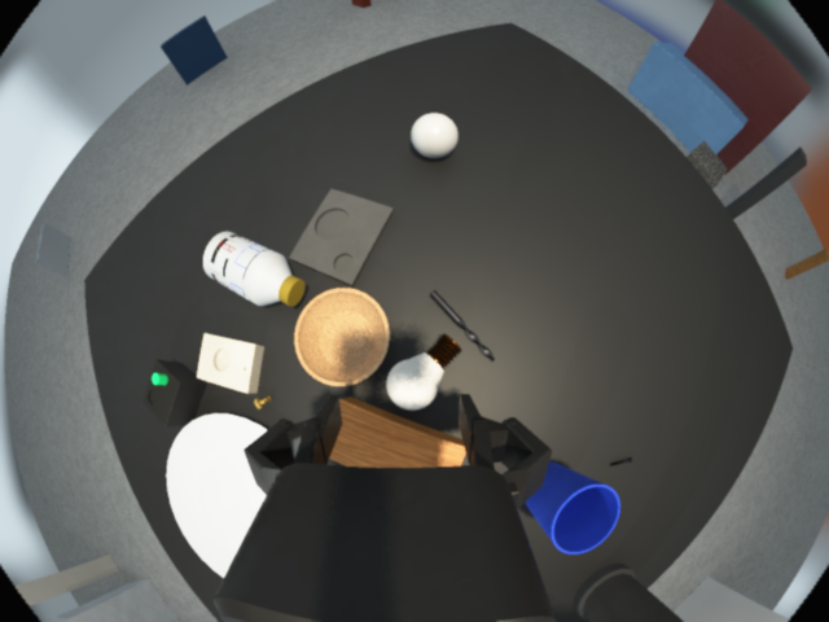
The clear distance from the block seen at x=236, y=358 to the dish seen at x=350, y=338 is 0.053 metres.
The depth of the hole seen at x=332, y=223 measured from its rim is 0.006 metres.
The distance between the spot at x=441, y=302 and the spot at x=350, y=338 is 0.102 metres.
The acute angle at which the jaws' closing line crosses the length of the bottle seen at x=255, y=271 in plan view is 26 degrees.
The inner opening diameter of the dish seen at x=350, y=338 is 0.091 metres.
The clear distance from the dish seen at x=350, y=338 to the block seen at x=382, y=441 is 0.012 metres.
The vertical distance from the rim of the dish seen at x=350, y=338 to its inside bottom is 0.023 metres.
